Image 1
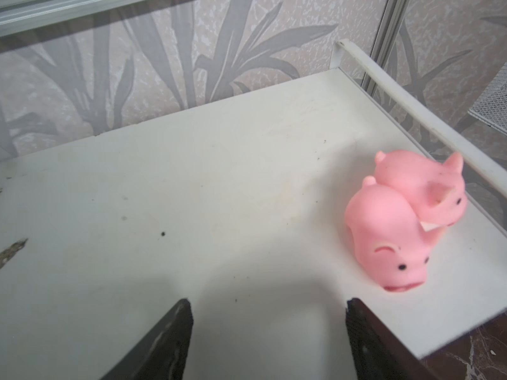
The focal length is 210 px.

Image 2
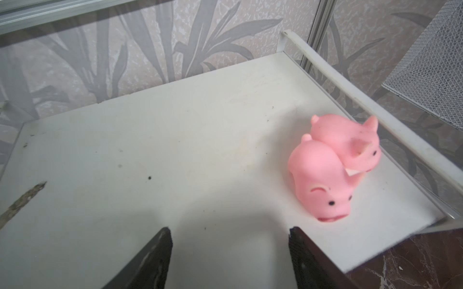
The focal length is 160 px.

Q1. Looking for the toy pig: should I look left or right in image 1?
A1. right

